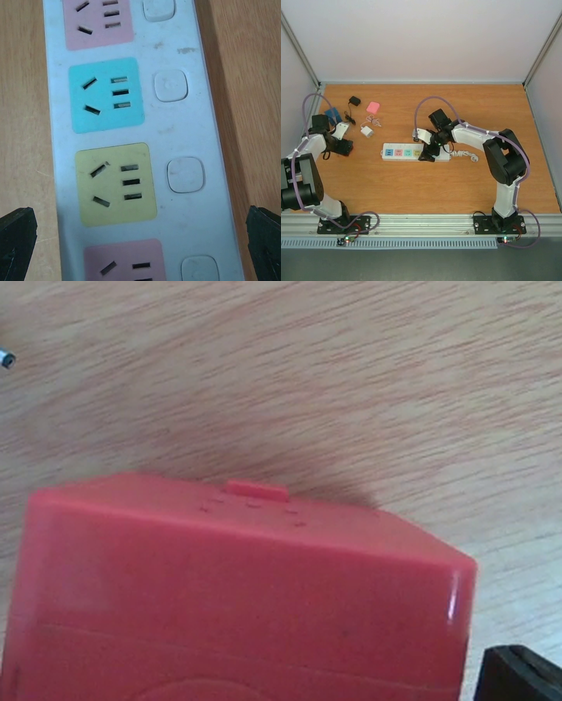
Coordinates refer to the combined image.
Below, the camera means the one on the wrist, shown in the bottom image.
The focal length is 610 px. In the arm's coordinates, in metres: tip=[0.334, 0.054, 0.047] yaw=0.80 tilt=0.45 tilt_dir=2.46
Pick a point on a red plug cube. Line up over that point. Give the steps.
Red plug cube: pixel (237, 605)
Spot straight below the gripper: (234, 676)
Offset right in the picture ≈ 0.002 m
Offset up in the picture ≈ 0.017 m
Picture right, in the arm's axes = (cos(yaw), sin(yaw)) = (cos(0.80), sin(0.80)) = (0.697, 0.717)
Picture up, in the arm's axes = (-sin(yaw), cos(yaw)) = (-0.717, 0.697)
Move = offset right * picture right + offset up * picture up = 0.002 * (0.697, 0.717) + 0.017 * (-0.717, 0.697) = (-0.011, 0.013) m
New position = tip + move = (0.334, 0.054) + (-0.011, 0.013) = (0.323, 0.067) m
Distance to move = sqrt((-0.011)^2 + 0.013^2) = 0.017 m
Already lined up (within 0.02 m)? 0.017 < 0.02, so yes
